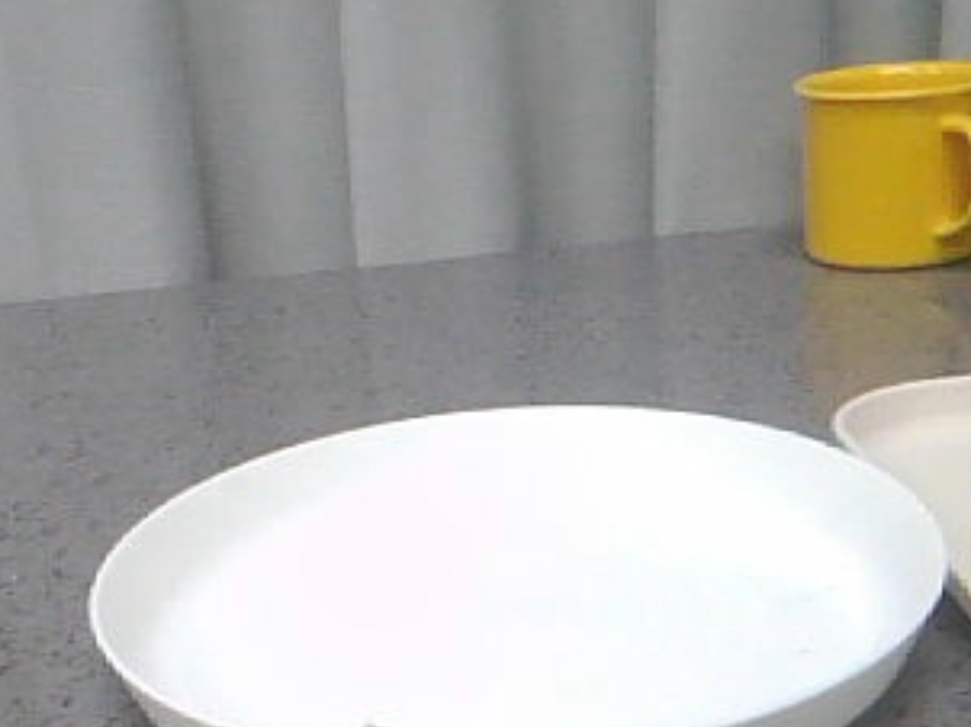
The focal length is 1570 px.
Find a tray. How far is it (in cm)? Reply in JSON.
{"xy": [589, 609], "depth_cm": 36.4}
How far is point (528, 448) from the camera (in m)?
0.433
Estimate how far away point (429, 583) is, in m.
0.386
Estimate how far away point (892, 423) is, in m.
0.436
